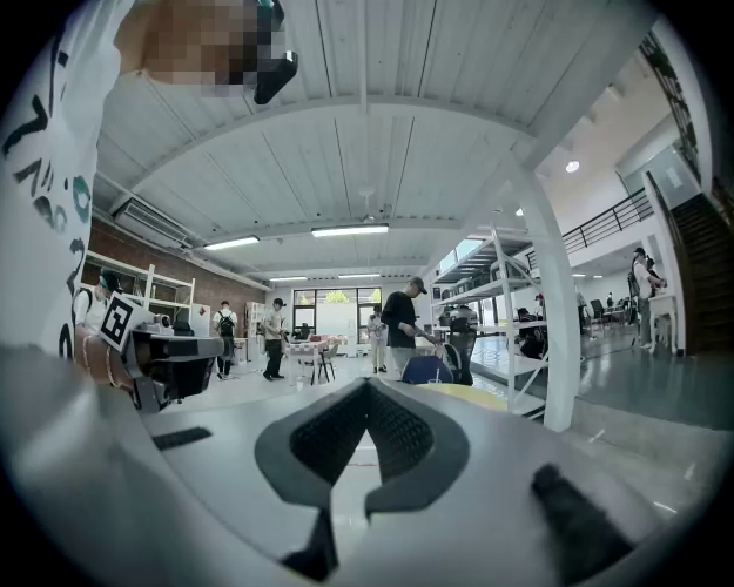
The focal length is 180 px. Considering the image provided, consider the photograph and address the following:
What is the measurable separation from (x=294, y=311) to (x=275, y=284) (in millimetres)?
1046

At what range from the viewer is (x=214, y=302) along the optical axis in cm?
406.6

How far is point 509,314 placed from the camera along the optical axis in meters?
1.276

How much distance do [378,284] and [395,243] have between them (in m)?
1.568

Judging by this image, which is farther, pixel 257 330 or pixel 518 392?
pixel 257 330

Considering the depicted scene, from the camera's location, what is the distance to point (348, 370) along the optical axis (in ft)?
13.583

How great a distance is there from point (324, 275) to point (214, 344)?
5.062m

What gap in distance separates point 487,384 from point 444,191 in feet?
9.565

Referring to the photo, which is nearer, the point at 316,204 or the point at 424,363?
the point at 424,363

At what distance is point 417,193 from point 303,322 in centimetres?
448.0

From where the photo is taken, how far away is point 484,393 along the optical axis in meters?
0.819

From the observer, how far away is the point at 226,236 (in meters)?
3.005

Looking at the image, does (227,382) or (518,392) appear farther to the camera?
(227,382)

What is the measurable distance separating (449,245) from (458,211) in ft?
2.974

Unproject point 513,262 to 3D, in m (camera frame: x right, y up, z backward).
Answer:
(1.373, 0.291, -1.368)

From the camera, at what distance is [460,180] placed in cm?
200.2

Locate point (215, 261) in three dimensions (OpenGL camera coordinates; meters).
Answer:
(-4.304, 0.917, -4.093)

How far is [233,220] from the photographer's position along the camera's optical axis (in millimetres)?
2590

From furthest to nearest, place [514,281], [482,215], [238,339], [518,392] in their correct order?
[238,339] > [482,215] > [518,392] > [514,281]

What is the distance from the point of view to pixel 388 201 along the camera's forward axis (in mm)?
2532

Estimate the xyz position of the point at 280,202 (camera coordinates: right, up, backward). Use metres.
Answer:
(-1.333, 1.398, -2.384)

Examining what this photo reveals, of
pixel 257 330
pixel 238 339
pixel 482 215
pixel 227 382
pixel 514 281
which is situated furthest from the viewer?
pixel 257 330

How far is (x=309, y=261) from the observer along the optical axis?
4.726 meters
